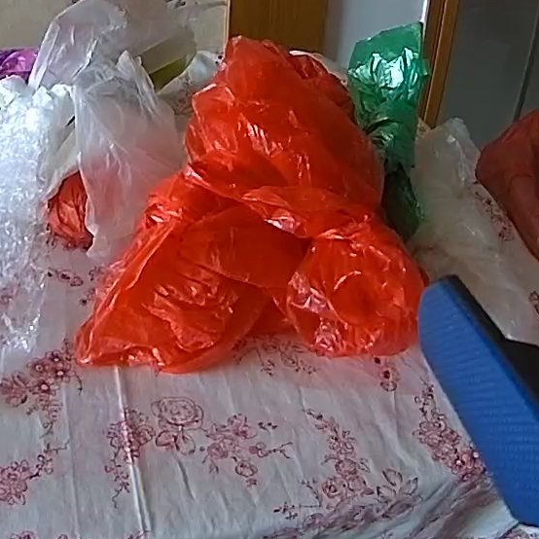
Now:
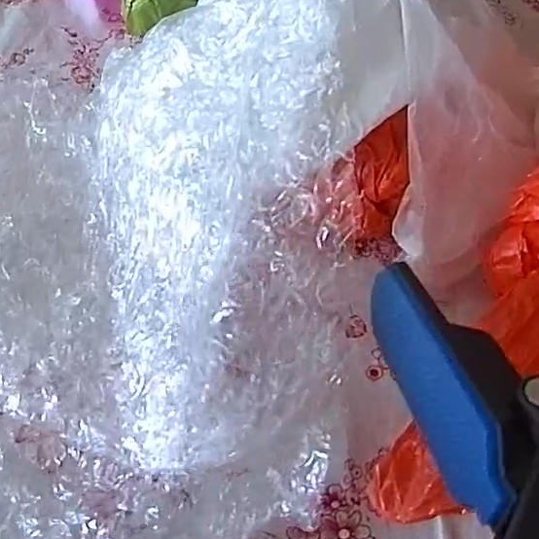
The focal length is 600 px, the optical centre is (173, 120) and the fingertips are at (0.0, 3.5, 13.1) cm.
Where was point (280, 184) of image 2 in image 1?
[19, 202]
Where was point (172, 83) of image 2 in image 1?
out of view
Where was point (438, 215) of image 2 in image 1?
[107, 215]
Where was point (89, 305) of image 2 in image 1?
out of view
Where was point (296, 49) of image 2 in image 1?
[28, 135]
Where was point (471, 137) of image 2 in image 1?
[119, 173]
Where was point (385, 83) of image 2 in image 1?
[73, 149]
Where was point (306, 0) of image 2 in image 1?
[36, 111]
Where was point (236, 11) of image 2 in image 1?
[1, 119]
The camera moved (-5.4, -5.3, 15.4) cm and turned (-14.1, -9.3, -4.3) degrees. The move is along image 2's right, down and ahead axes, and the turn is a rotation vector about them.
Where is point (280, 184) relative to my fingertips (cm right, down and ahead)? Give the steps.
Match in image 1: (19, 202)
Lens distortion: small
With the camera's turn undone = (19, 202) rotated by (14.1, 9.3, 4.3) degrees = (120, 45)
Parallax in x = 120 - 280 = -160 px
Pixels from centre = 120 - 173 = -53 px
Depth = (focal length * move right - pixels from centre * move ahead) / parallax = (600 * (-5.4) - (-53) * 15.4) / (-160) = (-3240 - (-816.2)) / (-160) = -2423.8 / (-160) = 15.1 cm
Right of the camera = (x - centre x) * depth / focal length = (280 - 173) * 15.1 / 600 = 2.7 cm
Down from the camera = (y - centre y) * depth / focal length = (184 - 120) * 15.1 / 600 = 1.6 cm
From the fingertips = (right, down, depth) - fingertips = (2.7, 1.6, 15.1) - (0.0, 3.5, 13.1) = (2.7, -1.9, 2.0) cm
If I closed now, would that point be between the fingertips? no
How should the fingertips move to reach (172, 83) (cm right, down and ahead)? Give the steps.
Match in image 1: out of view, so can't triangulate
Estimated depth ~ 17.1 cm
Right of the camera = (x - centre x) * depth / focal length = (172 - 173) * 17.1 / 600 = 0.0 cm
Down from the camera = (y - centre y) * depth / focal length = (83 - 120) * 17.1 / 600 = -1.1 cm
From the fingertips = (right, down, depth) - fingertips = (0.0, -1.1, 17.1) - (0.0, 3.5, 13.1) = (0.0, -4.6, 4.0) cm
If I closed now, would that point be between the fingertips? no
